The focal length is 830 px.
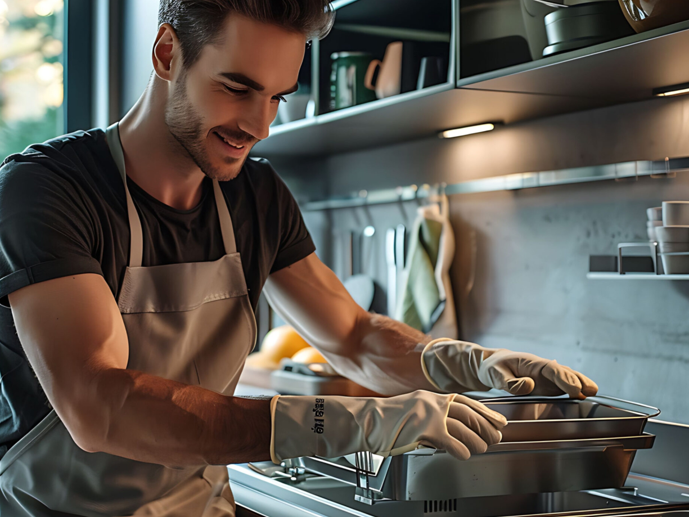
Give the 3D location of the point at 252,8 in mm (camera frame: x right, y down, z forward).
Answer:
(-126, -344, 1144)

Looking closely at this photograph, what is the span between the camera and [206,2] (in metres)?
1.17

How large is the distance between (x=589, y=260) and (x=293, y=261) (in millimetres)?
620

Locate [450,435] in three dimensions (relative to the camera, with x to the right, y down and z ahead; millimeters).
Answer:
(121, 201, 949)

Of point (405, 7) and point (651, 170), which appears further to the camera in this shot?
point (405, 7)

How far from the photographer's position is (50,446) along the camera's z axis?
3.83ft

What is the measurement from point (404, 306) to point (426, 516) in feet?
3.08

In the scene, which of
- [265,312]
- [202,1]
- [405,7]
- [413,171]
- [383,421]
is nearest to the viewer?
[383,421]

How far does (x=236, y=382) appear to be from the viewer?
1.41m

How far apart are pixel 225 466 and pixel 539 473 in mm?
538

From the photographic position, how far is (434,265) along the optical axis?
81.2 inches

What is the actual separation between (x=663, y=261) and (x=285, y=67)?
734 mm

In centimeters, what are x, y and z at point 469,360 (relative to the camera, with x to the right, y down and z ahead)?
(20, 16, 134)

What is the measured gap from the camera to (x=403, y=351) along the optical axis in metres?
1.40

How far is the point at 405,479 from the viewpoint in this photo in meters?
1.09

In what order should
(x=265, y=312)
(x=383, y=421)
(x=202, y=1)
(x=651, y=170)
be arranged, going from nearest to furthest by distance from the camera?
1. (x=383, y=421)
2. (x=202, y=1)
3. (x=651, y=170)
4. (x=265, y=312)

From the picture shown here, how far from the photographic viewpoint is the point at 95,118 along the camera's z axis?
2902 mm

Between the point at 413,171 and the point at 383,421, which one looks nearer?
the point at 383,421

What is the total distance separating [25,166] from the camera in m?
1.11

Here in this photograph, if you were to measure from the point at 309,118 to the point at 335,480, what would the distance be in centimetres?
96

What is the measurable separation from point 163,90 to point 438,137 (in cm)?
100

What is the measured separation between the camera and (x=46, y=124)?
2852 millimetres

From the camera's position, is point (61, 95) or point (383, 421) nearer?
point (383, 421)
